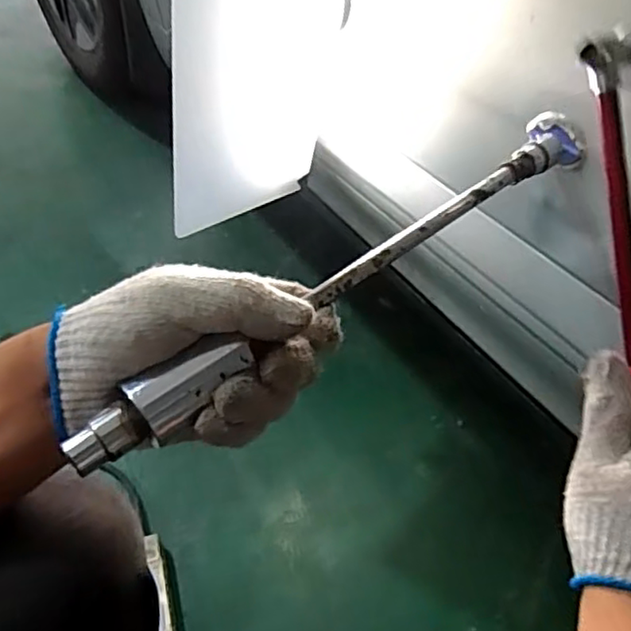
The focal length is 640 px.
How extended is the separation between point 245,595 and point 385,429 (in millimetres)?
303

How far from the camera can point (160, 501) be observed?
869mm

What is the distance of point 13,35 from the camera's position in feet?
5.897

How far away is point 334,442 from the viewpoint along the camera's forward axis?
36.80 inches

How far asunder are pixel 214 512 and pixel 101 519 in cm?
52.1

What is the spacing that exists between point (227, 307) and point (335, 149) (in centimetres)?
49.0

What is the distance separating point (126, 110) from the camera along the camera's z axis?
146.4 cm

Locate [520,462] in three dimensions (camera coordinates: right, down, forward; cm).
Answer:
(28.4, 20.4, 87.9)

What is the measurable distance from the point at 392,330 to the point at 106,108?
917 mm

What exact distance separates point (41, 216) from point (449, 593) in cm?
102.8

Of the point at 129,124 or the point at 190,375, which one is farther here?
the point at 129,124

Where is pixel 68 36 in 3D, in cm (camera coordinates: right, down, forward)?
(-58.0, -65.7, 149.7)

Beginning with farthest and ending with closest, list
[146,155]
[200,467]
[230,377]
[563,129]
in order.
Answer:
[146,155], [200,467], [563,129], [230,377]

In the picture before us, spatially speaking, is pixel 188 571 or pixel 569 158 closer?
pixel 569 158

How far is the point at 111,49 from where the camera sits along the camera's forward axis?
4.612 feet

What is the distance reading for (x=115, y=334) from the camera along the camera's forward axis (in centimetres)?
30.0

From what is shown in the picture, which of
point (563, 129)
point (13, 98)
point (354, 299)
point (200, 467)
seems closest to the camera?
point (563, 129)

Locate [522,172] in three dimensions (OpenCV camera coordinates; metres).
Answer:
(0.143, -0.099, 0.437)

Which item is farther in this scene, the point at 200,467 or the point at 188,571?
the point at 200,467

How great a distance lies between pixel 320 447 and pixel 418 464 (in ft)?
0.469

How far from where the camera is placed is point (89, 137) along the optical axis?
4.693 ft

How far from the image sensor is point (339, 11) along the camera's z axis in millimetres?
656

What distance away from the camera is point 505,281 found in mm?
595
